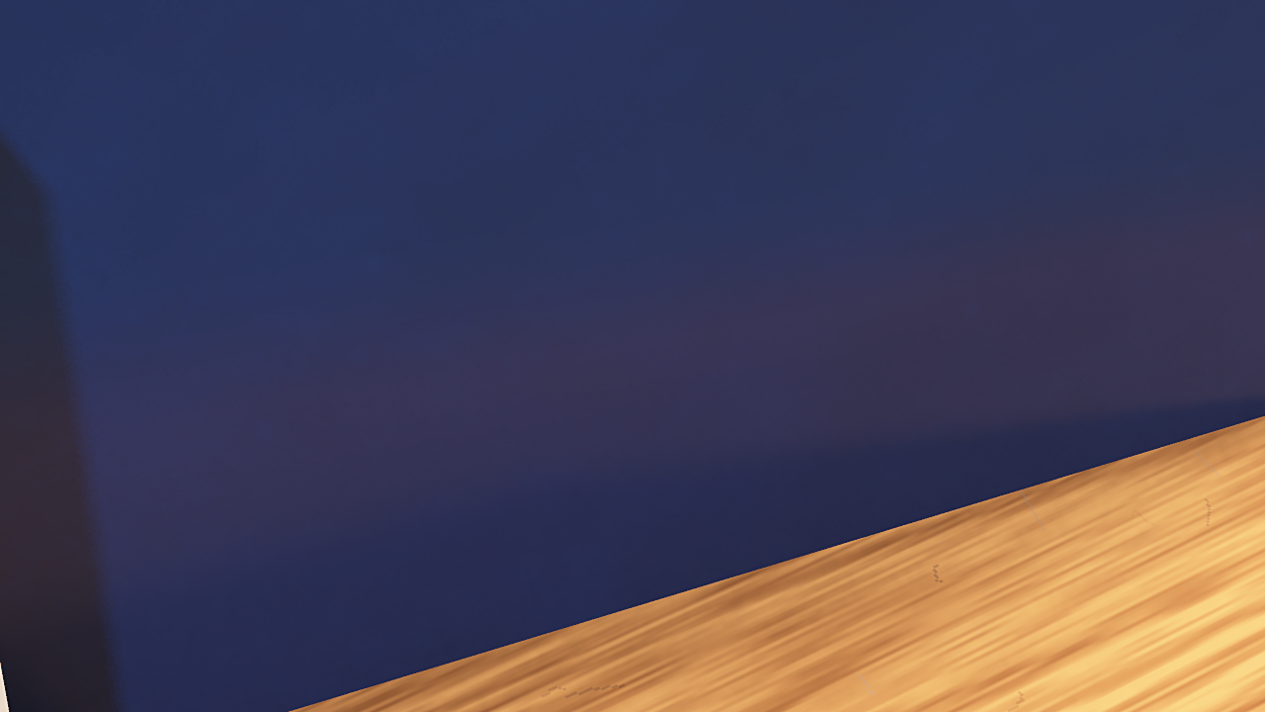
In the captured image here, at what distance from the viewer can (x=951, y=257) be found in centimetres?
60.2

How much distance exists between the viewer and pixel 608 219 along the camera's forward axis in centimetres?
55.4

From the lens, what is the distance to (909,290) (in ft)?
1.979

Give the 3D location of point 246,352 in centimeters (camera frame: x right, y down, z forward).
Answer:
(-7.1, -0.1, 53.9)

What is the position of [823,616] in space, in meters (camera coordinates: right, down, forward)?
(0.041, 0.056, 0.635)

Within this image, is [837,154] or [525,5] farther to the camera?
[837,154]

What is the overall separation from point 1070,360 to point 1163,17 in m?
0.091

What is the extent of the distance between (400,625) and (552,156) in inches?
4.74

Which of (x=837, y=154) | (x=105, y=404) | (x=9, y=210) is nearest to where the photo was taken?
(x=9, y=210)

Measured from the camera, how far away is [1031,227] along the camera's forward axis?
606mm

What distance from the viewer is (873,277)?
1.955 feet

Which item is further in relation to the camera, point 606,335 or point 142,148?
point 606,335

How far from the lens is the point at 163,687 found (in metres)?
0.590

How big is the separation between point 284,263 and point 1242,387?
0.250m

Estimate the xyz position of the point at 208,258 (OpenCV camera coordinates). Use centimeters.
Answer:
(-7.5, -1.7, 52.0)

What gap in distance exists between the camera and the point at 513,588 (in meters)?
0.615

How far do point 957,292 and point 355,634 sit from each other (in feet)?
0.469

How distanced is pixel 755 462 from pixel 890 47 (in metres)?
0.106

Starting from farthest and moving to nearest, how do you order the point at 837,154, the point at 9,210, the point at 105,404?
the point at 837,154
the point at 105,404
the point at 9,210

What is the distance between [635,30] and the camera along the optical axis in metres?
0.526

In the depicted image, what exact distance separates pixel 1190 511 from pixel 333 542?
201 millimetres

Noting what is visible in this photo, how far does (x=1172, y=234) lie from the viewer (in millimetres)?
626

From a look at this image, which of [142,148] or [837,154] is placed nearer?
[142,148]
